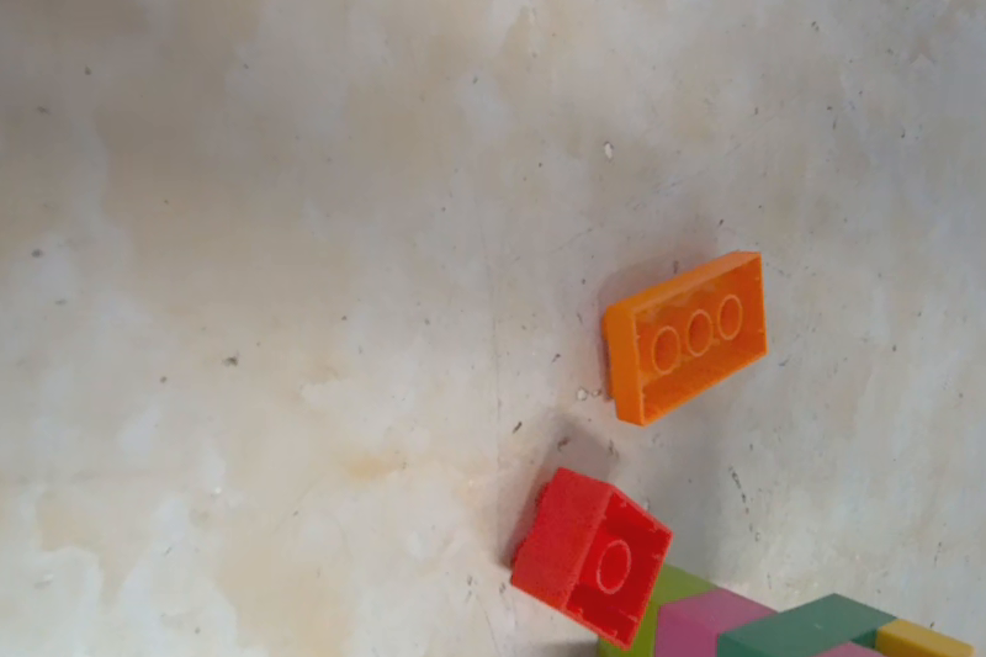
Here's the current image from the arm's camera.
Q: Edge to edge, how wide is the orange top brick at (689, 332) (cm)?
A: It's about 3.4 cm across.
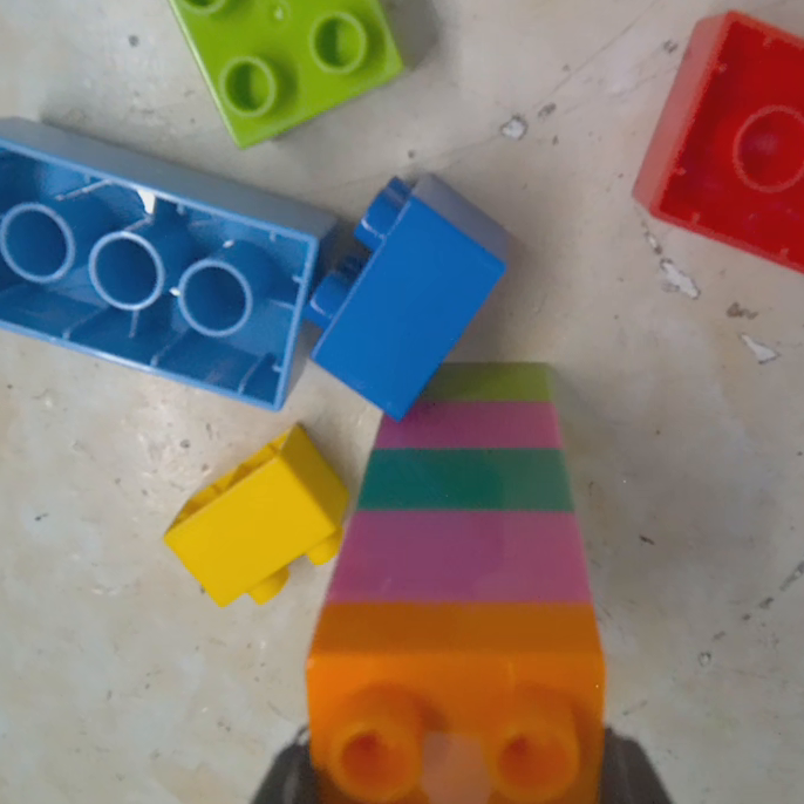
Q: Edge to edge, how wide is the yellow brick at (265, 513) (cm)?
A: It's about 2.1 cm across.
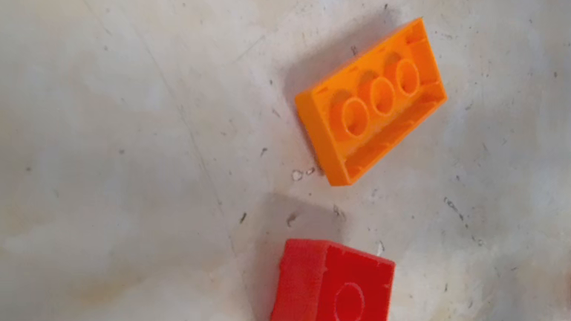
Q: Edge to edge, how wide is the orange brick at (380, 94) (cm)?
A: It's about 3.2 cm across.
